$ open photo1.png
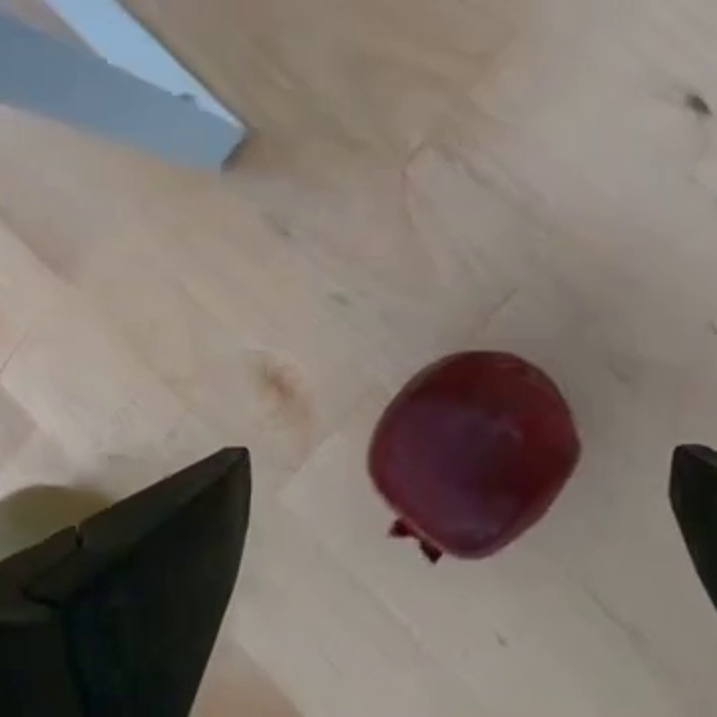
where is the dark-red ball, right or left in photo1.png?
Right.
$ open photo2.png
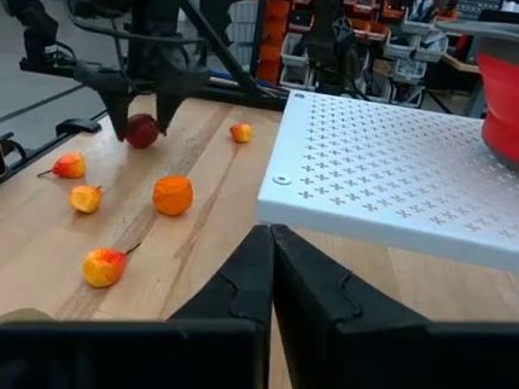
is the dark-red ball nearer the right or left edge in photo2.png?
Left.
